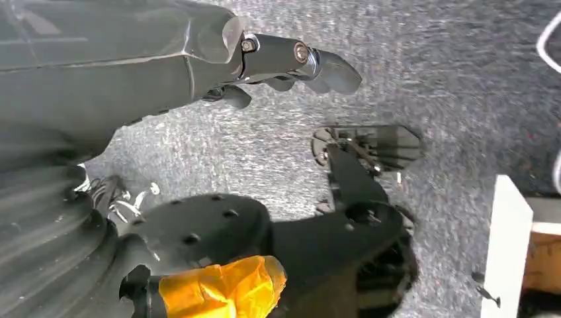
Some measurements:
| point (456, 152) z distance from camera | 572 millimeters |
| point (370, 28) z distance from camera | 569 millimeters |
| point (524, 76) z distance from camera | 484 millimeters |
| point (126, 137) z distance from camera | 1081 millimeters |
